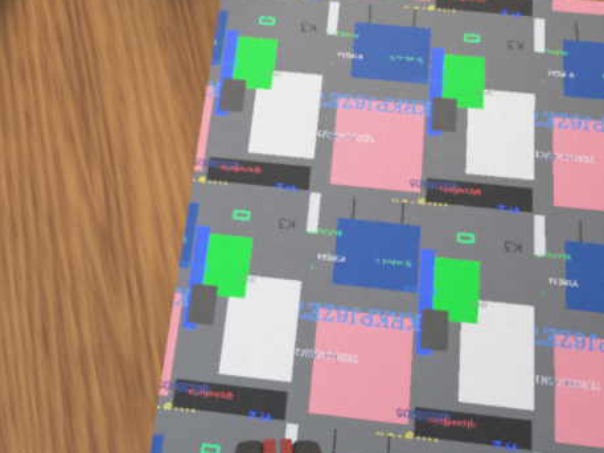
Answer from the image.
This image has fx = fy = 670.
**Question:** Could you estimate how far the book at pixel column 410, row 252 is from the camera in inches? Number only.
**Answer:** 8.3

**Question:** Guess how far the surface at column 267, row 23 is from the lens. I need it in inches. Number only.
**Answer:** 9.1

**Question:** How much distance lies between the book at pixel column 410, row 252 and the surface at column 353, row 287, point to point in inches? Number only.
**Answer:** 0.8

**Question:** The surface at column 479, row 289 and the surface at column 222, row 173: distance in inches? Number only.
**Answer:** 3.5

